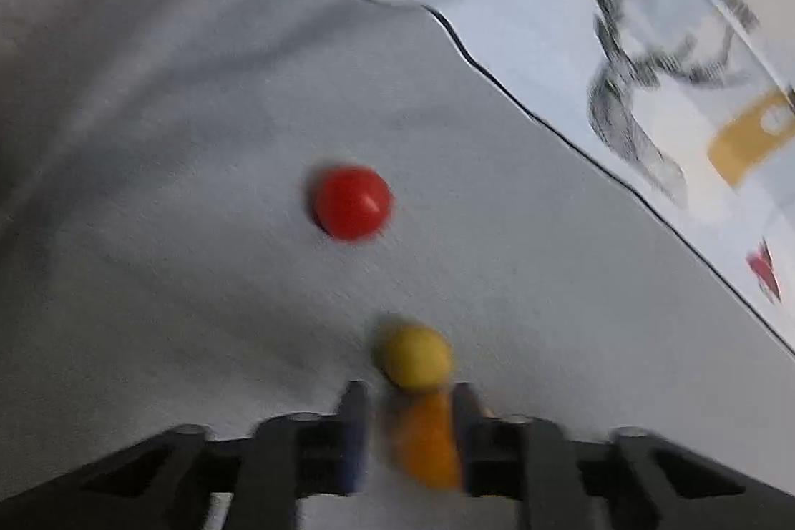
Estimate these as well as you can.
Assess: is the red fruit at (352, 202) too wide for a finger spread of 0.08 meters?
No.
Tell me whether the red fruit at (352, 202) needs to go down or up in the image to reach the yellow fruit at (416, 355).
Down.
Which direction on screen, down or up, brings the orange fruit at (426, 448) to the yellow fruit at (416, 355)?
Up.
